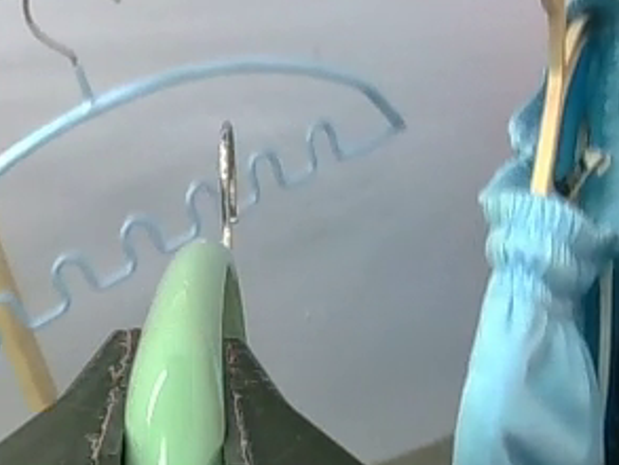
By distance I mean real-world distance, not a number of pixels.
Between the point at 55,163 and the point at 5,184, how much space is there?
0.045 metres

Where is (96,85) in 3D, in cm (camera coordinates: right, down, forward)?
(-17.2, -11.8, 65.4)

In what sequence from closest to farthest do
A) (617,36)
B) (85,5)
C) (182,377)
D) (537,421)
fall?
1. (182,377)
2. (537,421)
3. (617,36)
4. (85,5)

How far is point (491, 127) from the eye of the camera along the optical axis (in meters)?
0.785

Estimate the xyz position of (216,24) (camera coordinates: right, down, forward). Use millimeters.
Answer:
(-76, -168, 670)

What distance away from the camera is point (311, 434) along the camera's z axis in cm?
9.8

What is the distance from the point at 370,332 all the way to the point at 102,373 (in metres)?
0.717

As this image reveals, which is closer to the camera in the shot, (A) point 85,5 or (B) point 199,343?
(B) point 199,343

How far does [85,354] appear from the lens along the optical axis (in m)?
0.736

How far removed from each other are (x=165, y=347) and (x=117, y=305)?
639 mm

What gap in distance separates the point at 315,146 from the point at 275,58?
0.285 feet

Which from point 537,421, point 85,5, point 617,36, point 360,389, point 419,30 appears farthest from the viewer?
point 360,389

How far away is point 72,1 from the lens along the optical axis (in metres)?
0.628

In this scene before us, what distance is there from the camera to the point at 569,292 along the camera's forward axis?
0.361 meters

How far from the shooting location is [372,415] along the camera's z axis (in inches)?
33.90

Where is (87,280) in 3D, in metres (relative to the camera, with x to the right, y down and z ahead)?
(-0.193, 0.041, 0.700)

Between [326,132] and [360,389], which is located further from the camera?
[360,389]

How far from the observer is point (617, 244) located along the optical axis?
43.3cm

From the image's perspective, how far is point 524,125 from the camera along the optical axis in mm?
468

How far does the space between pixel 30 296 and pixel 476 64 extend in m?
0.442

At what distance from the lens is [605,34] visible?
1.696ft

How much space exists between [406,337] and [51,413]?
2.476 ft

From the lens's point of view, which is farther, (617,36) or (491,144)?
(491,144)
